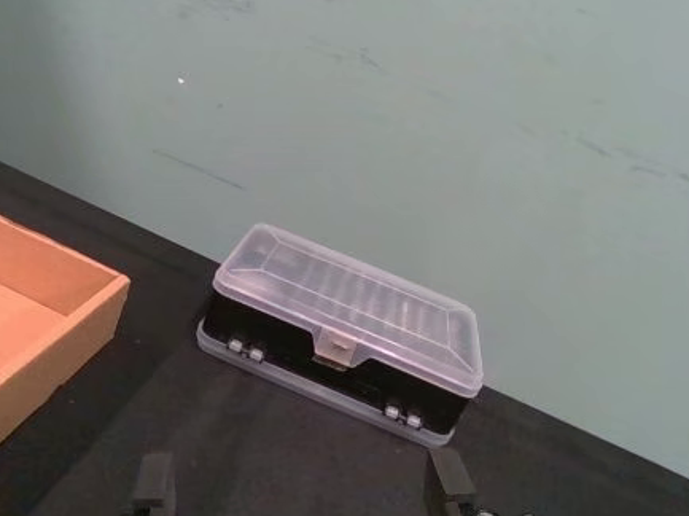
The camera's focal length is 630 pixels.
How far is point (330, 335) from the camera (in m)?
0.34
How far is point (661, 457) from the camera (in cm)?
66.6
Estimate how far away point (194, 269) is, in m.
0.43
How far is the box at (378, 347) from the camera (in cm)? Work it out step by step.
Actual size ≈ 15.1 cm
Edge pixels: (213, 279), (479, 389)
Size in the image = sqrt((479 - 213)^2 + (389 - 279)^2) = 288 px
Depth = focal length * actual size / size in the image = 630 * 15.1 / 288 = 33.0 cm
